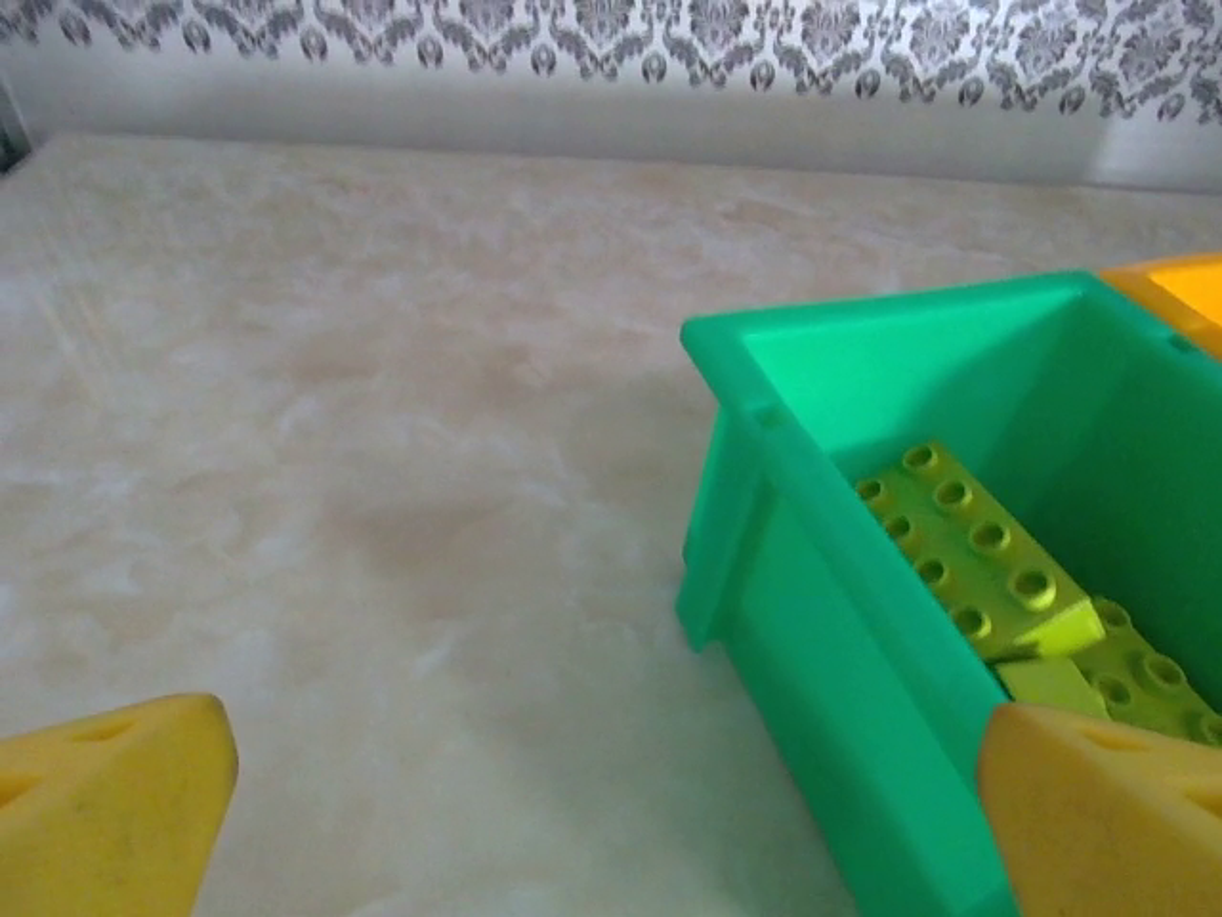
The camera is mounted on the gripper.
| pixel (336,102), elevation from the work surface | 16 millimeters |
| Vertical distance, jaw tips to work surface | 82 millimeters |
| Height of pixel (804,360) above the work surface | 74 millimeters |
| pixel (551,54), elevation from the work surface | 46 millimeters |
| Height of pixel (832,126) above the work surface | 18 millimeters |
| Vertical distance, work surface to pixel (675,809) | 0 millimeters |
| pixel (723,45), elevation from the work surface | 56 millimeters |
